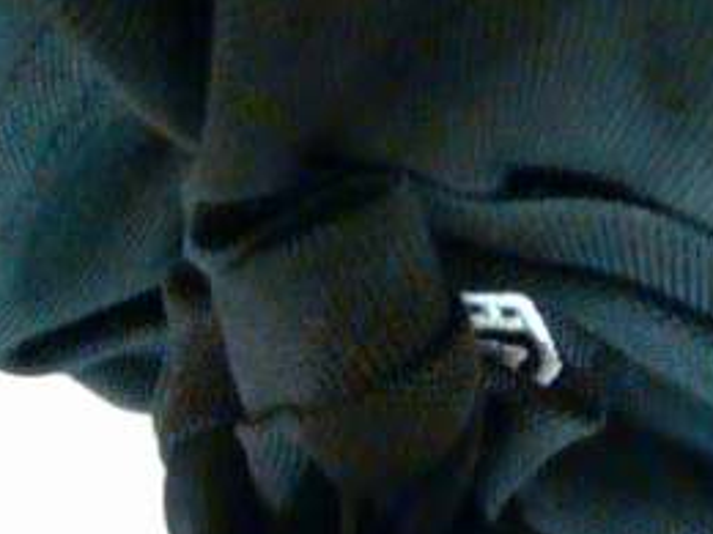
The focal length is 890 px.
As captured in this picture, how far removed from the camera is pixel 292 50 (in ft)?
0.27

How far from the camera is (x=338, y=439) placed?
88 millimetres

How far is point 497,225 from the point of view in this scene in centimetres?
9.9

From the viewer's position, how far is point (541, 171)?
0.09 metres

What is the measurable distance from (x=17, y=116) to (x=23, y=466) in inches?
3.35

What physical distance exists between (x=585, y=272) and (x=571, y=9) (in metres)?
0.03

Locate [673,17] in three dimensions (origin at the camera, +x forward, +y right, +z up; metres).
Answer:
(0.076, 0.028, 0.022)

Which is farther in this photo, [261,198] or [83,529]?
[83,529]

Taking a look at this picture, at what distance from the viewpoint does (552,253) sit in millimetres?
100

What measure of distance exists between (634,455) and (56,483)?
0.11m

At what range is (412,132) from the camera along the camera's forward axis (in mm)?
91

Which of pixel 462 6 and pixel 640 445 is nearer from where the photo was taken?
pixel 462 6

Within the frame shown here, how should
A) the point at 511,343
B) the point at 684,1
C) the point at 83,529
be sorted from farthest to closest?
the point at 83,529, the point at 511,343, the point at 684,1

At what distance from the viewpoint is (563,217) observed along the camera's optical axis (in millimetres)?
95

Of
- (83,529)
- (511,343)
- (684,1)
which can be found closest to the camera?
(684,1)

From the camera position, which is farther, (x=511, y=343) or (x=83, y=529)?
(x=83, y=529)

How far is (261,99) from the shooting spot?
8.5cm

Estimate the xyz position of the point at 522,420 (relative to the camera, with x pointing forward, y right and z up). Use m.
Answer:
(0.109, 0.020, -0.018)

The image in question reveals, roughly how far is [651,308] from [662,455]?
28mm

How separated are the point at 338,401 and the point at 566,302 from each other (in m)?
0.03

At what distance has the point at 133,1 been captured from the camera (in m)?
0.08

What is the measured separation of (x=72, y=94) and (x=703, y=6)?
0.07 meters

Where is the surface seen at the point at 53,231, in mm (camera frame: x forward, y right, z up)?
(117, -39, 5)
